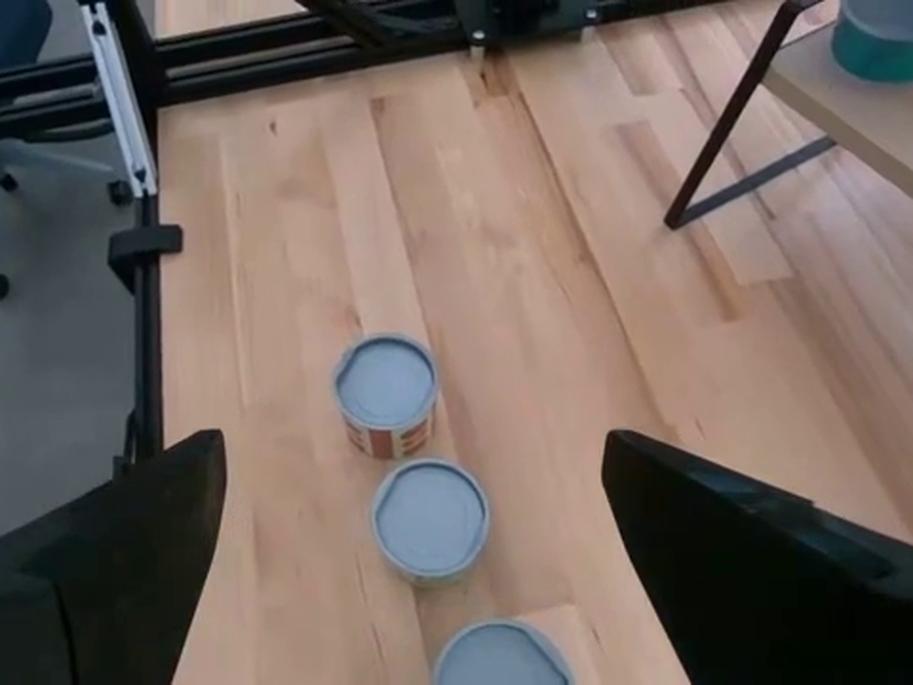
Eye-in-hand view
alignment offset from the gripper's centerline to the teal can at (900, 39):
right 0.26 meters, up 0.09 meters
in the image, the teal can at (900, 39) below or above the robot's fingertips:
above
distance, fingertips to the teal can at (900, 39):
0.37 meters
